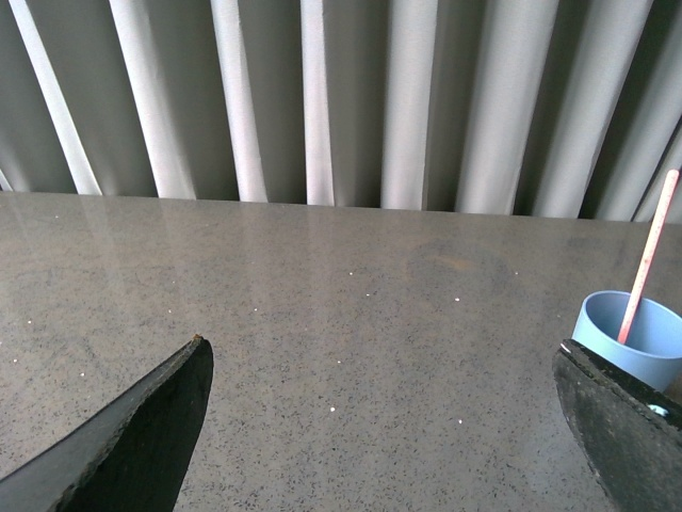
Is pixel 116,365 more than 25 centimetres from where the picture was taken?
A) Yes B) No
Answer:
A)
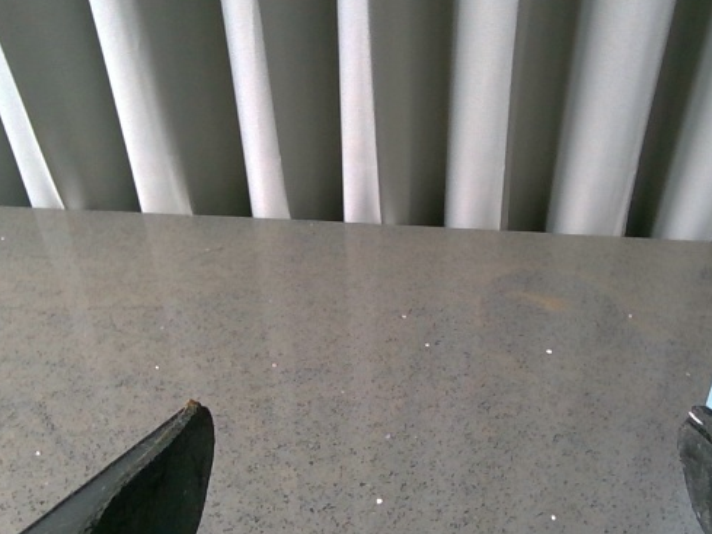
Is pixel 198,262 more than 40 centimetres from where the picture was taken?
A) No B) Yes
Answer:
B)
